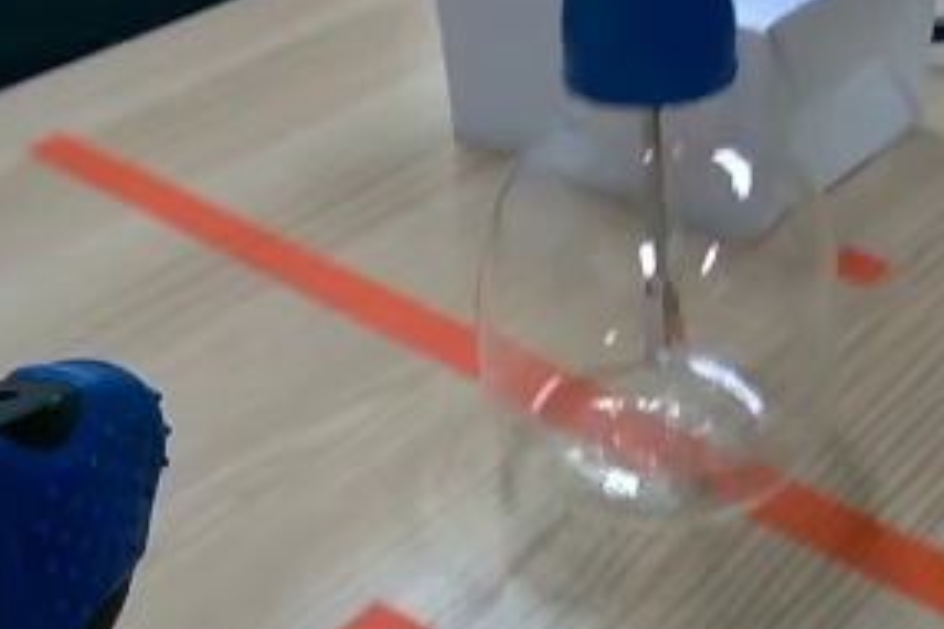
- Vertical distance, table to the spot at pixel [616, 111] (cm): 10.9
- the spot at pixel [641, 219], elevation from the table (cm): 8.8
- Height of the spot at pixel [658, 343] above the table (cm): 6.2
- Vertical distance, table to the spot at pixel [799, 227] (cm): 7.9
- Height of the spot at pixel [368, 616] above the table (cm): 0.0
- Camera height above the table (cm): 23.5
